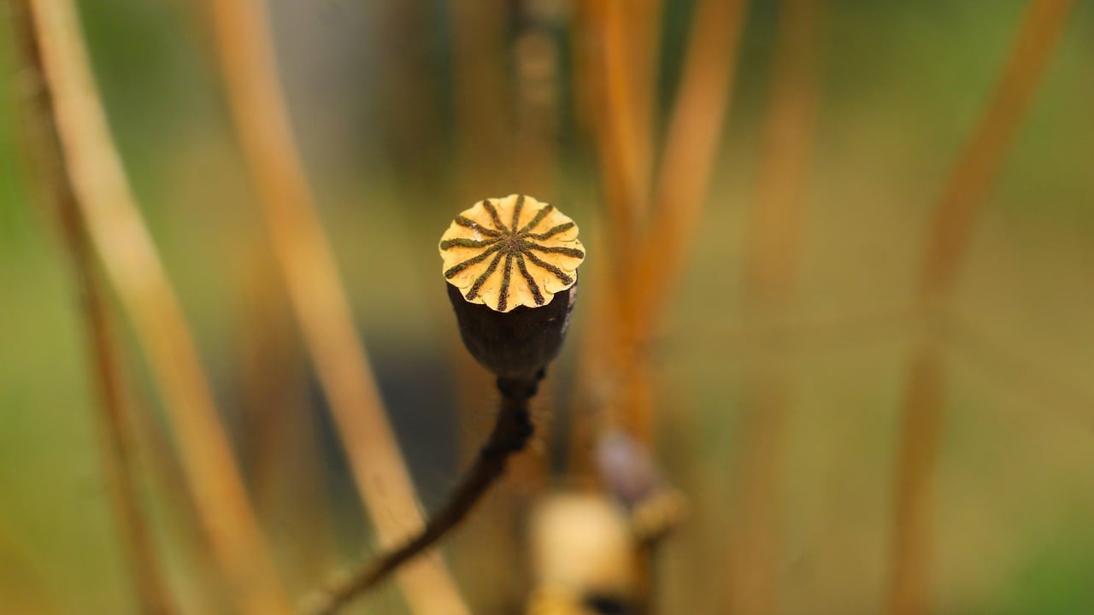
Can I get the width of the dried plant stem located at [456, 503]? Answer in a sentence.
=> I'd say 0.002 meters.
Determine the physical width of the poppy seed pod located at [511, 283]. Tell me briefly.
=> Approximately 0.010 meters.
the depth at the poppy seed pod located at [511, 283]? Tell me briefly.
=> 0.101 meters, roughly.
